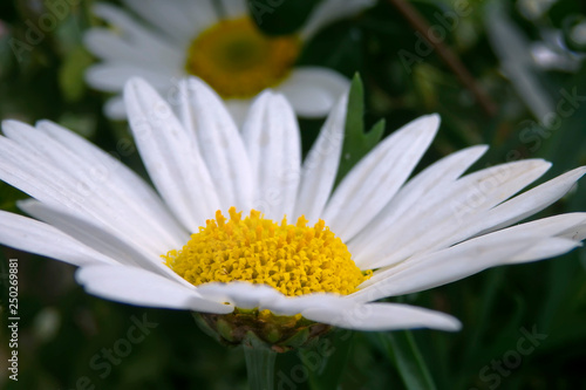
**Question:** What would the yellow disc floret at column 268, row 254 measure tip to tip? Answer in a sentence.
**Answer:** Tip to tip, the yellow disc floret at column 268, row 254 measures about 0.018 meters.

